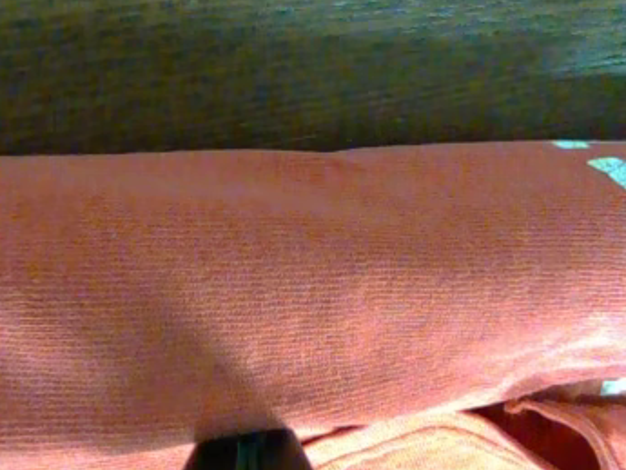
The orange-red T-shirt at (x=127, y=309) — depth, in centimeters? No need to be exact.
approx. 7 cm

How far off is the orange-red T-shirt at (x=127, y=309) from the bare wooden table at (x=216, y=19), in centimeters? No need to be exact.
approx. 5 cm

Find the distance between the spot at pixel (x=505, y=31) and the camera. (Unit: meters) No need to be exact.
approx. 0.11 m

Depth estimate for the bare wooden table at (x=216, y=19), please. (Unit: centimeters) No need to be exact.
approx. 9 cm

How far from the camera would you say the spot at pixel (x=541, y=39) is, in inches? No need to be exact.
approx. 4 in

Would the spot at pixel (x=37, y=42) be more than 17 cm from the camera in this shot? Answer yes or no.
no

